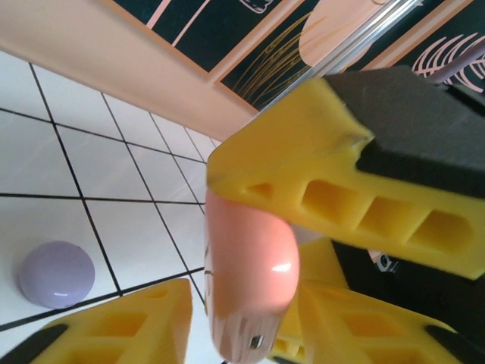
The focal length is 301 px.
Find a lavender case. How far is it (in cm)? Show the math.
Pixel: (57, 274)
Opposite edges: (41, 245), (71, 306)
Size in pixels = √((71 - 41)² + (306 - 245)²) = 68 px
Physical size ≈ 4.8 cm
Distance from the camera = focal length × physical size / size in pixels = 301 × 4.8 / 68 = 21.2 cm
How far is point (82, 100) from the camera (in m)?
0.393
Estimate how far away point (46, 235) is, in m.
0.238
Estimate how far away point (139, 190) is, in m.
0.371
